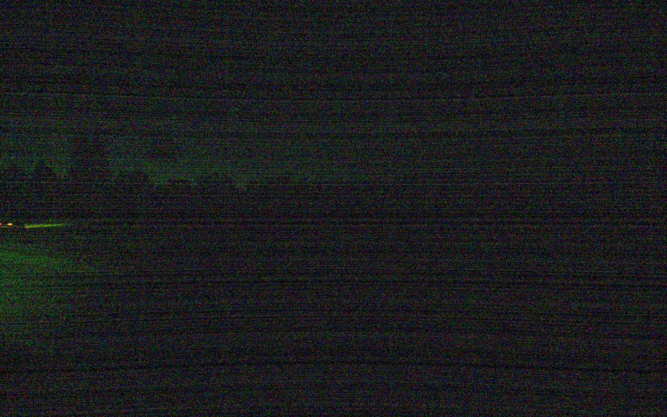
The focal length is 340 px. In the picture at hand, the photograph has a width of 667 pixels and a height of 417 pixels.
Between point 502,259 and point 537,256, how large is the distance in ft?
5.73

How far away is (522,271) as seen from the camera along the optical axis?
9.78m

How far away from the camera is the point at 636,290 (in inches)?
297

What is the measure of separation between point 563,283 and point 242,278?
7.65 meters

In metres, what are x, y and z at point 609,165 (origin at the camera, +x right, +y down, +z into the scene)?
(35.19, -6.03, 43.60)

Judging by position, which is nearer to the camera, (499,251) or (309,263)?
(309,263)

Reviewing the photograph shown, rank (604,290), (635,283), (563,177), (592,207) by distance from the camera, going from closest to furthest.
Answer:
(604,290), (635,283), (592,207), (563,177)

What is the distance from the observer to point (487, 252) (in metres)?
14.5

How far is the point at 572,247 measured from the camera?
47.1 ft

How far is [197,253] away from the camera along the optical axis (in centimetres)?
1520

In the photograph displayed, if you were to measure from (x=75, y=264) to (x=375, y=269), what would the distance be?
9.75 meters

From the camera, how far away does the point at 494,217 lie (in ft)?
161

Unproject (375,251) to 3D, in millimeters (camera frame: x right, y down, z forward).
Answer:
(1785, 1489, 14534)

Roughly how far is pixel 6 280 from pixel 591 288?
1398cm

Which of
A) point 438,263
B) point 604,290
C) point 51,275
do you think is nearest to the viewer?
point 604,290

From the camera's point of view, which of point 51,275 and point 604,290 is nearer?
point 604,290

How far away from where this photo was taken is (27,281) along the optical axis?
8.33 meters

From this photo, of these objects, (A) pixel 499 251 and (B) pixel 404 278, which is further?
(A) pixel 499 251

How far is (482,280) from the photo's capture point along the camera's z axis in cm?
821

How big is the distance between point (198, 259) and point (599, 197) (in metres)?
46.3

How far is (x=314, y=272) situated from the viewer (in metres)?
9.07

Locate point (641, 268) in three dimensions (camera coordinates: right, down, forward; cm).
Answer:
(894, 150, 990)

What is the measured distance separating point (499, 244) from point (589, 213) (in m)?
31.3
